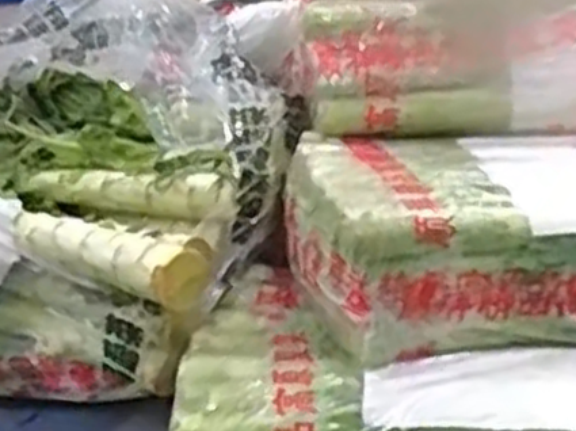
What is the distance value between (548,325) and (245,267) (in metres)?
0.321

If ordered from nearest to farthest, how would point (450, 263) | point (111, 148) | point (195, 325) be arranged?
1. point (450, 263)
2. point (195, 325)
3. point (111, 148)

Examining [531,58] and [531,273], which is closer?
[531,273]

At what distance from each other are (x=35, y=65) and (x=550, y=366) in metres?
0.832

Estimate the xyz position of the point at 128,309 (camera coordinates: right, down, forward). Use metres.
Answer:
(-0.158, 0.093, 0.993)

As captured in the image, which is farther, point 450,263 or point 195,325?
point 195,325

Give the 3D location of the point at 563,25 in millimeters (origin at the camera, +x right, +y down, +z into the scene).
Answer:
(294, -203, 1054)

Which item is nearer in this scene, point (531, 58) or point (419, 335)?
point (419, 335)

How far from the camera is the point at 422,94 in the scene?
1064 millimetres

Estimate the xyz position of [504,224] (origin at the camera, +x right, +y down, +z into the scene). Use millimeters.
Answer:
(192, 8, 886)

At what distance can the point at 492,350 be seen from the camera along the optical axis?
928mm

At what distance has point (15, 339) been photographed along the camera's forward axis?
1132 mm

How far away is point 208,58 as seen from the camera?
3.818 feet

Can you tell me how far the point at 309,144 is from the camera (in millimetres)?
1056

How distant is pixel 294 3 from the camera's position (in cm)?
131.1

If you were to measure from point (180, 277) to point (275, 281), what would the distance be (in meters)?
0.195

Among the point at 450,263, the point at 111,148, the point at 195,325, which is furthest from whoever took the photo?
the point at 111,148

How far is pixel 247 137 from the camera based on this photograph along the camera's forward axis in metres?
1.071

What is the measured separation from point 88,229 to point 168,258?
0.127 m

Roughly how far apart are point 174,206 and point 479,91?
35.1 centimetres

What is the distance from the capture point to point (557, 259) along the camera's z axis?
0.906 metres

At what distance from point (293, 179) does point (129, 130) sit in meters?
0.240

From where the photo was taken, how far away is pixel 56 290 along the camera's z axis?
1022mm
